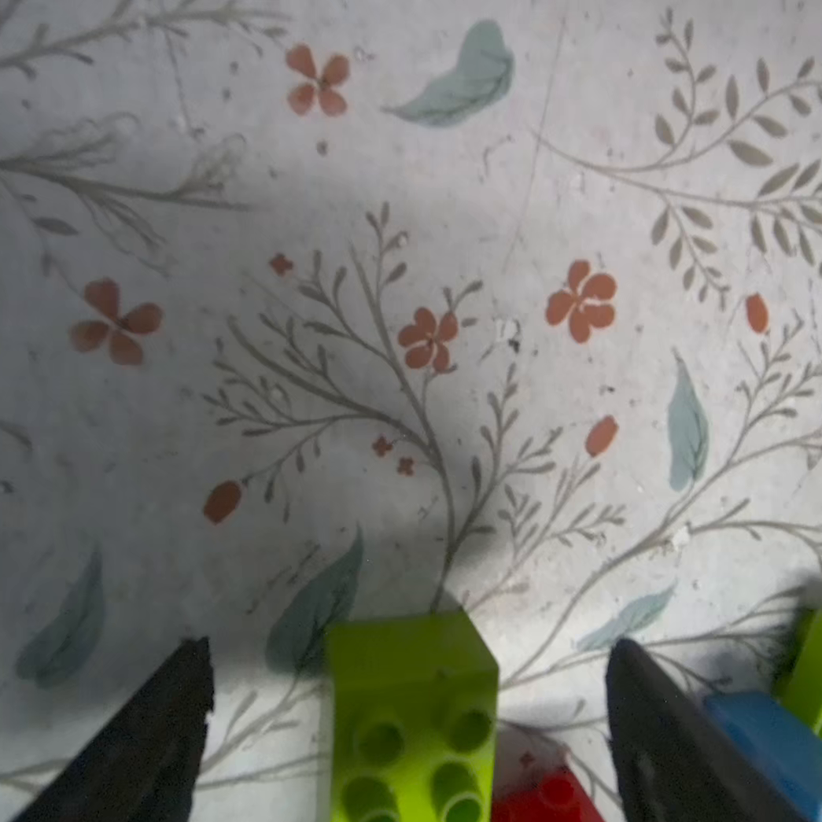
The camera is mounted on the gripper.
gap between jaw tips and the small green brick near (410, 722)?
Around 0.9 cm to the small green brick near (410, 722).
